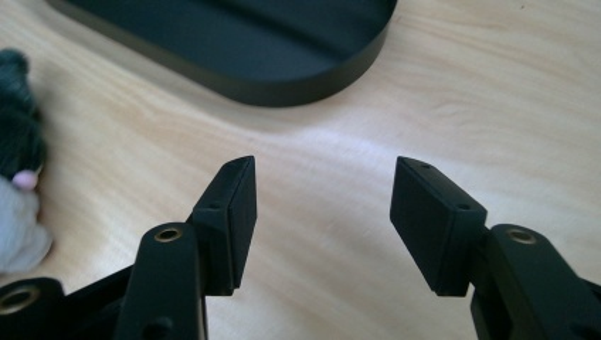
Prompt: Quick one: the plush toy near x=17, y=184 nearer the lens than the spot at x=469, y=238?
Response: no

